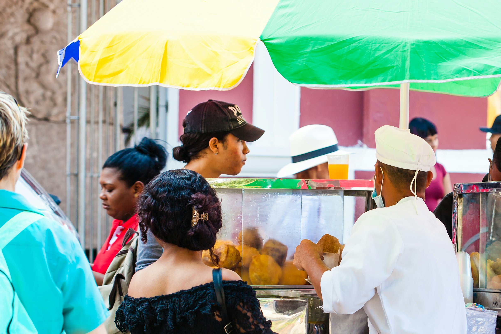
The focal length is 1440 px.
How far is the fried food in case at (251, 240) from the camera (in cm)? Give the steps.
Opposite edges: (237, 238), (262, 238)
Physical size ≈ 10.7 cm
Size in pixels = 262 - 237 = 25 px
Distance from the camera = focal length * physical size / size in pixels = 1440 * 10.7 / 25 = 616.3 cm
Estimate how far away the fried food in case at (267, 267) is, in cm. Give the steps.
Opposite edges: (248, 269), (282, 269)
Physical size ≈ 14.2 cm
Size in pixels = 282 - 248 = 34 px
Distance from the camera = focal length * physical size / size in pixels = 1440 * 14.2 / 34 = 601.4 cm
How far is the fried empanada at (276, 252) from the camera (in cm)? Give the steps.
Opposite edges: (264, 243), (286, 258)
Physical size ≈ 11.4 cm
Size in pixels = sqrt((286 - 264)^2 + (258 - 243)^2) = 27 px
Distance from the camera = focal length * physical size / size in pixels = 1440 * 11.4 / 27 = 608.0 cm
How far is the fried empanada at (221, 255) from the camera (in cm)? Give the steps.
Opposite edges: (202, 256), (241, 256)
Physical size ≈ 16.7 cm
Size in pixels = 241 - 202 = 39 px
Distance from the camera = focal length * physical size / size in pixels = 1440 * 16.7 / 39 = 616.6 cm
